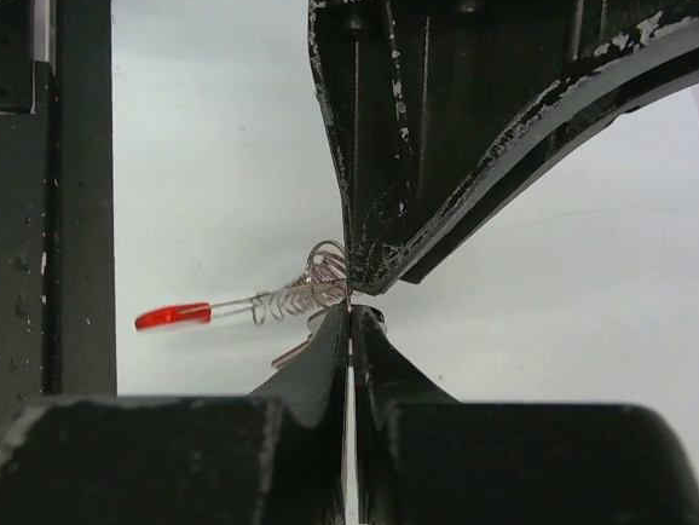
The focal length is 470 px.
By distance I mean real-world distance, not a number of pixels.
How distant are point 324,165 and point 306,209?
0.147 ft

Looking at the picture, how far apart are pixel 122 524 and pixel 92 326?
1.106 ft

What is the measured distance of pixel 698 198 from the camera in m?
0.569

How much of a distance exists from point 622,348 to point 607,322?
31 mm

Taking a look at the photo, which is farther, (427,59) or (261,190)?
(261,190)

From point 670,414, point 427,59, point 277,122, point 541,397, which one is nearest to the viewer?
point 427,59

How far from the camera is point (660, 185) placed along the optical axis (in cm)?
55.2

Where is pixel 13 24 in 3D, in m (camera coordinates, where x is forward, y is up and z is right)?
(0.340, 0.172, -0.243)

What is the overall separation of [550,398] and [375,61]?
406mm

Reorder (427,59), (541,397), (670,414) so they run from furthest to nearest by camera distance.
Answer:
(670,414), (541,397), (427,59)

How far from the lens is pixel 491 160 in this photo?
0.341 feet

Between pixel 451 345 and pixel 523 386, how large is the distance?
82 mm

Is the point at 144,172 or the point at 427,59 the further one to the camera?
the point at 144,172

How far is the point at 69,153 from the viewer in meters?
0.344

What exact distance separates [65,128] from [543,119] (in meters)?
0.361

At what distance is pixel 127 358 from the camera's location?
32.4 cm

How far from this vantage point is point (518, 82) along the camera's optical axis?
95 millimetres

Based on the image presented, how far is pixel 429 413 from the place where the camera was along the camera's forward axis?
34 mm

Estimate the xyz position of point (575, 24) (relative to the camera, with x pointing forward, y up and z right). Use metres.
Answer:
(0.084, 0.043, 0.041)

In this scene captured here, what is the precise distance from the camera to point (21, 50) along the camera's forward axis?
33.8 cm

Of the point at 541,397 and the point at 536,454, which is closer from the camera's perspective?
the point at 536,454

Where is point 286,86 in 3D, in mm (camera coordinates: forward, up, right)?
(410, 153, -55)

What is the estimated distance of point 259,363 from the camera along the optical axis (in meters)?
0.352
